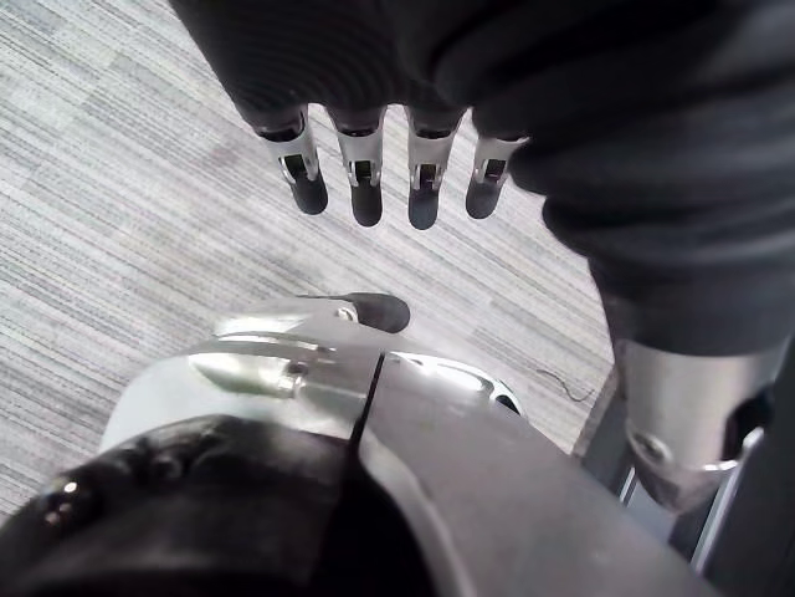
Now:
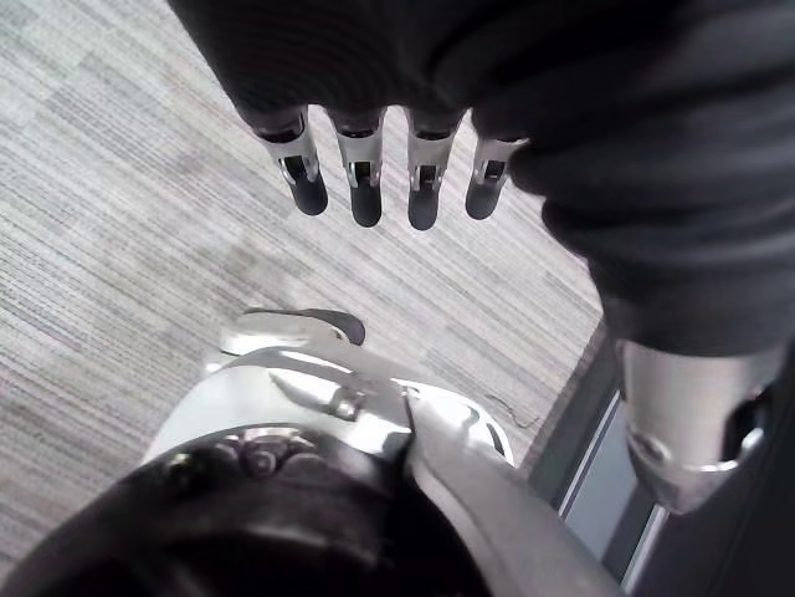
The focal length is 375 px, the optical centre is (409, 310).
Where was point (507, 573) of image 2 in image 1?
moved
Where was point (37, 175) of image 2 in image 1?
[81, 179]
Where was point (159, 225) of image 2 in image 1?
[201, 220]
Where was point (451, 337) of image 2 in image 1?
[497, 313]
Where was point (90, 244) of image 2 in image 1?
[137, 243]
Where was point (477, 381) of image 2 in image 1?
[527, 356]
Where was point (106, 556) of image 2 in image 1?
moved
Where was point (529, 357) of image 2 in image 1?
[579, 328]
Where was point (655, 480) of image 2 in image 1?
on the gripper
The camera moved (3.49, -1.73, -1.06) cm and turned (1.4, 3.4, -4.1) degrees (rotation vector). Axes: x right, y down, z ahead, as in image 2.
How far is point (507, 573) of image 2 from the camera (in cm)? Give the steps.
Same point in image 1: it moved, so can't triangulate
Depth by eye ≈ 7.5 cm
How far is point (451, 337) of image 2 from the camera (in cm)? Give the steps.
Same point in image 1: (497, 313)
Lens distortion: small
Without the rotation = (497, 313) rotated by (-1.4, -3.4, 4.1) degrees = (473, 327)
Parallax in x = 473 − 451 = 22 px
Pixels from centre = 473 − 409 = 64 px
Depth = (focal length × move right − pixels from centre × move ahead) / parallax = (375 × 3.49 − 64 × (-1.06)) / 22 = (1308.75 − (-67.84)) / 22 = 1376.59 / 22 = 62.6 cm
